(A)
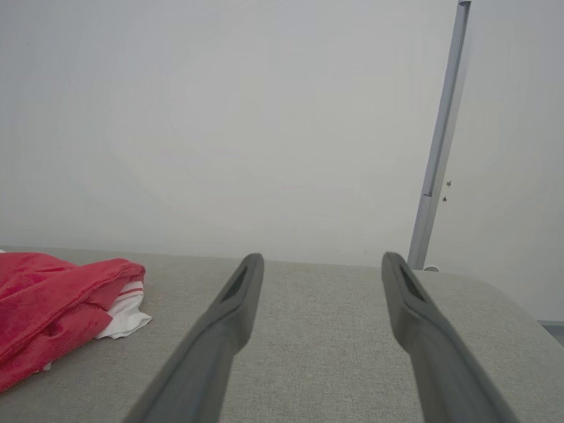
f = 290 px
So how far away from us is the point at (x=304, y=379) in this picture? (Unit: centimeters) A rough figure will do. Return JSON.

{"answer_cm": 27}

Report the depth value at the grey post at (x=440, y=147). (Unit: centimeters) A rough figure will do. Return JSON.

{"answer_cm": 63}

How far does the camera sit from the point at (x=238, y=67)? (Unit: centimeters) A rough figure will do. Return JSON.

{"answer_cm": 56}

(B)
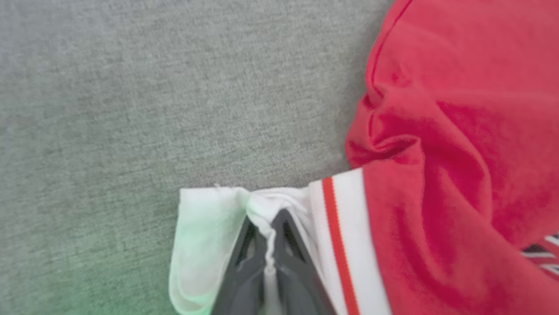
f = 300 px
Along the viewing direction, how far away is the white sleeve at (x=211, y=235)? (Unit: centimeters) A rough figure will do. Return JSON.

{"answer_cm": 10}

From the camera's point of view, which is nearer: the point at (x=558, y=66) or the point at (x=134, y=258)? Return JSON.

{"answer": "point at (x=134, y=258)"}

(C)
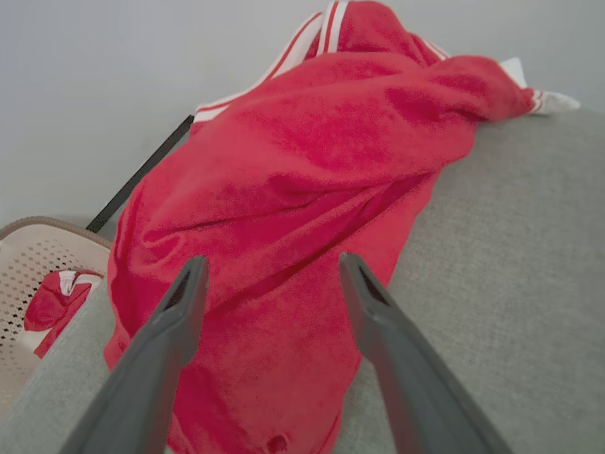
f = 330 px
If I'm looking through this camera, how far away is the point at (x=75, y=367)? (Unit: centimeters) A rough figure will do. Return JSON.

{"answer_cm": 19}

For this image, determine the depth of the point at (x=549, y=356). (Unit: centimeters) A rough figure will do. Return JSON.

{"answer_cm": 17}

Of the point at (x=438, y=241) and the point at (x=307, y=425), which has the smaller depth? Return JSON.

{"answer": "point at (x=307, y=425)"}

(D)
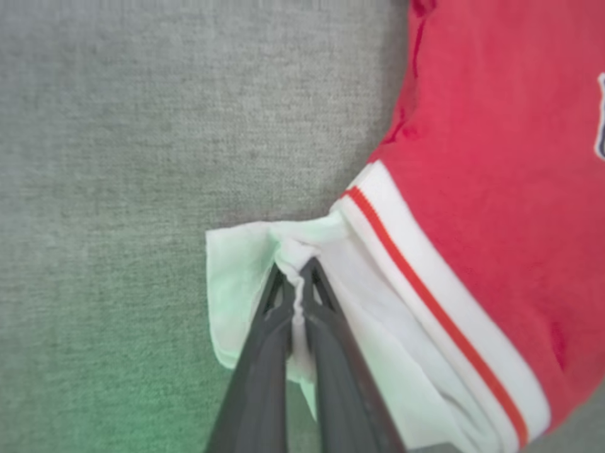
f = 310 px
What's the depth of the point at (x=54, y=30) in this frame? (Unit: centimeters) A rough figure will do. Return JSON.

{"answer_cm": 10}

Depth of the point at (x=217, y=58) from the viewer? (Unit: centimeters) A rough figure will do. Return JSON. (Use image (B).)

{"answer_cm": 13}

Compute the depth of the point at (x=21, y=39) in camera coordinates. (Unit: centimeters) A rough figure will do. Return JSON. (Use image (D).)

{"answer_cm": 9}

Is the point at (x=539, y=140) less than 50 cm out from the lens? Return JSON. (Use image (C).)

{"answer": true}

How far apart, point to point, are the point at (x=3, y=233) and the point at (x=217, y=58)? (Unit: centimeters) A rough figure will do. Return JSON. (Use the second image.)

{"answer_cm": 10}

